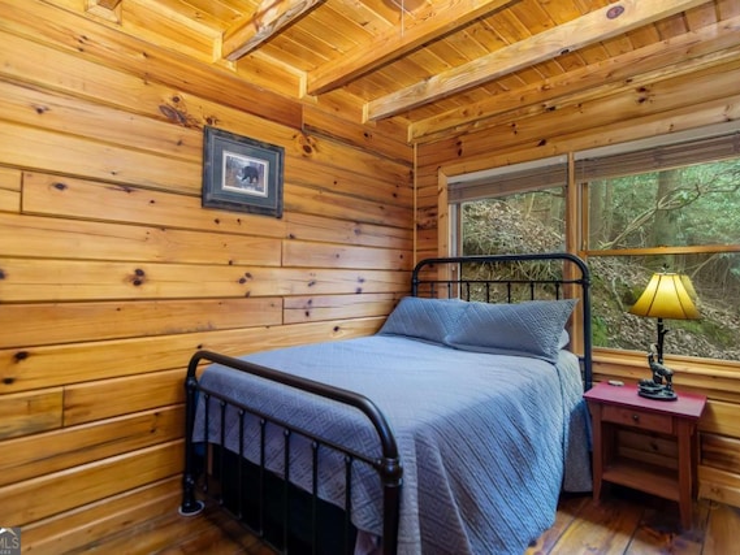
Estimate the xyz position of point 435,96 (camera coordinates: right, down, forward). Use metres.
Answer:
(0.41, -1.15, 2.63)

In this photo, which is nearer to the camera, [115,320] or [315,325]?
[115,320]

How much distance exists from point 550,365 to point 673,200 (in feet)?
4.11

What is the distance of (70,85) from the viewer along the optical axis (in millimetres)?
1670

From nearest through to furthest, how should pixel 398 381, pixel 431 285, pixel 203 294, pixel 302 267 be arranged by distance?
1. pixel 398 381
2. pixel 203 294
3. pixel 302 267
4. pixel 431 285

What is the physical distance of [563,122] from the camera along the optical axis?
2.74m

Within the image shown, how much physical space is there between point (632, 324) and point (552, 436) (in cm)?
107

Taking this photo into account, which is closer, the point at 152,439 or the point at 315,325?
the point at 152,439

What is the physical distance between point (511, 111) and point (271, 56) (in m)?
1.65

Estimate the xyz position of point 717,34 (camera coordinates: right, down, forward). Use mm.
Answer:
(1760, -1236, 2171)

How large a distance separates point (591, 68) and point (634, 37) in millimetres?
291

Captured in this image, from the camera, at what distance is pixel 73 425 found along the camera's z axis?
1.66 m

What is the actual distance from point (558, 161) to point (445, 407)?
2103 mm

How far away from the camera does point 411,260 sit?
347cm

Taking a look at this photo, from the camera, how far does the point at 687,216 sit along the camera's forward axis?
2.40 m

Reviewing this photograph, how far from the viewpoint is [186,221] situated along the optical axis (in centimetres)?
203

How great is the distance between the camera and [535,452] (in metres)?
1.74

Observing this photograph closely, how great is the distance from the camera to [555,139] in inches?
109

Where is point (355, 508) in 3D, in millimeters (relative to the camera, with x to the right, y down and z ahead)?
(-43, 671, 1196)

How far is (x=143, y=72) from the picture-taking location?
188 centimetres

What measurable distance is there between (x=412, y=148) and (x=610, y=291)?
6.06ft

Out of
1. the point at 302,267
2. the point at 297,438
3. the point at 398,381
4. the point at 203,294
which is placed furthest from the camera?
the point at 302,267

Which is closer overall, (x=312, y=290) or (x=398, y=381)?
(x=398, y=381)
